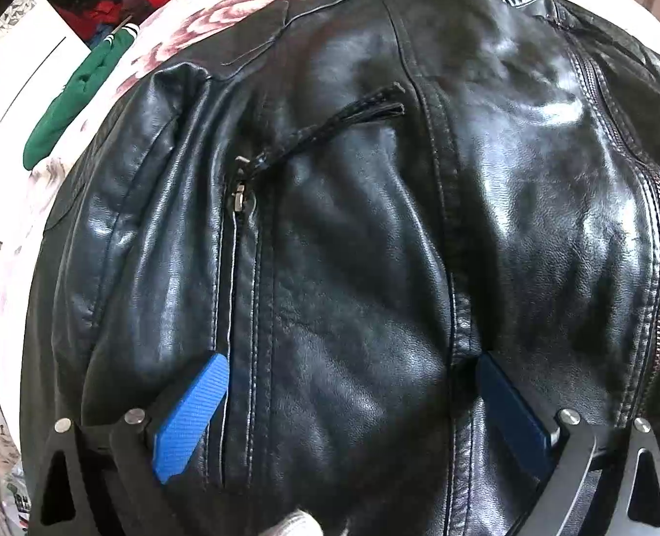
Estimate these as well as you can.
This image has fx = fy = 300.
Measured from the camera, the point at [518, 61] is 0.119 meters away.
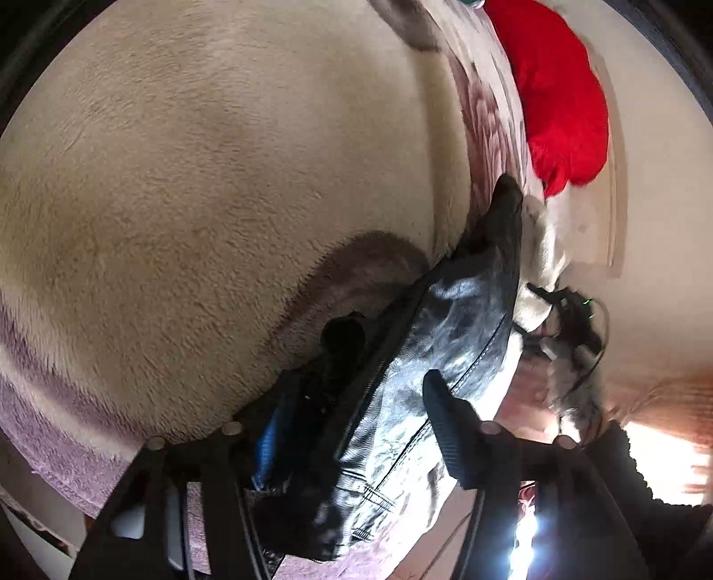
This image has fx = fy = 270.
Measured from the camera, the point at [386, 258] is 0.171 meters away.
